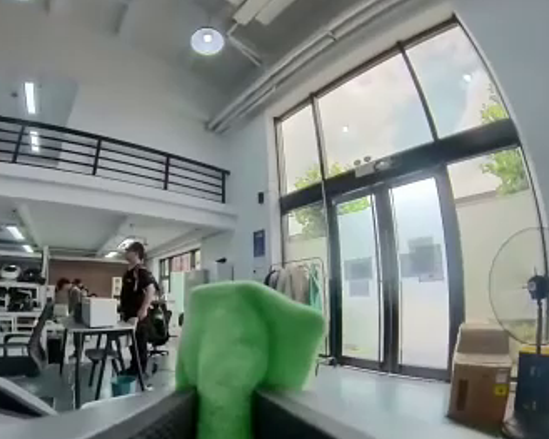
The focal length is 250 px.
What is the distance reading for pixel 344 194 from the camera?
3.75 m

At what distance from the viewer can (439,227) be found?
2812mm

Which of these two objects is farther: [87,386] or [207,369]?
[87,386]

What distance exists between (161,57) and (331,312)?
5832 millimetres

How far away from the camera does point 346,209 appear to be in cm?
373.8

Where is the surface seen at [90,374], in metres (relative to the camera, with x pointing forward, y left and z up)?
(2.039, 2.071, -1.751)

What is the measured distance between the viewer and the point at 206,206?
4572 millimetres

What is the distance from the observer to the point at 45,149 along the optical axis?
305.1cm

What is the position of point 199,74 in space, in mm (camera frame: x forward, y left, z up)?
(5260, 1565, 3339)

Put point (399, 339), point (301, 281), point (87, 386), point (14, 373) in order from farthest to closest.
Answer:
point (301, 281) > point (399, 339) > point (87, 386) > point (14, 373)

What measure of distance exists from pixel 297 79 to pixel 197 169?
2544mm

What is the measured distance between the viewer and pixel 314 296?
319.8 centimetres

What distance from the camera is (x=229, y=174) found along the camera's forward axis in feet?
17.68

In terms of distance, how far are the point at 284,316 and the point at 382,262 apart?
135.47 inches

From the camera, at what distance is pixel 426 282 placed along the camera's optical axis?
9.152 feet

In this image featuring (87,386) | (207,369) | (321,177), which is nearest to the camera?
(207,369)

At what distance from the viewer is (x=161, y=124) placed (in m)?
4.69

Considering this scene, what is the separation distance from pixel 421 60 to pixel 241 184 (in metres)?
3.68

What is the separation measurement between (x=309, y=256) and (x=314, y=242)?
0.732ft

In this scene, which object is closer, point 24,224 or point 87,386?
point 87,386

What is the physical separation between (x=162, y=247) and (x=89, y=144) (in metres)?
3.60

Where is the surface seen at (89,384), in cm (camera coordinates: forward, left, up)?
(184.0, 193.2, -172.9)

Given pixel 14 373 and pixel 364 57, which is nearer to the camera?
pixel 14 373
